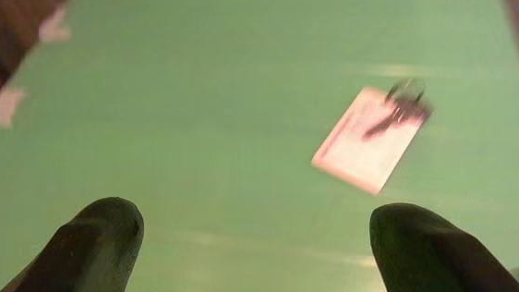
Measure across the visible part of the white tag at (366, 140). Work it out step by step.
Physical size: about 5.7 cm
Edges: (338, 122), (397, 161)
Size in pixels = sqrt((397 - 338)^2 + (161 - 122)^2) = 71 px
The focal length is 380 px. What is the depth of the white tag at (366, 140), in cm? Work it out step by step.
Depth = focal length * physical size / size in pixels = 380 * 5.7 / 71 = 30.5 cm
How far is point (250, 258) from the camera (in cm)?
25.5
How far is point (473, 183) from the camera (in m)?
0.26
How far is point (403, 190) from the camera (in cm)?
26.6
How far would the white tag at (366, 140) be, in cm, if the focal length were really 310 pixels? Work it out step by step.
Depth = focal length * physical size / size in pixels = 310 * 5.7 / 71 = 24.9 cm
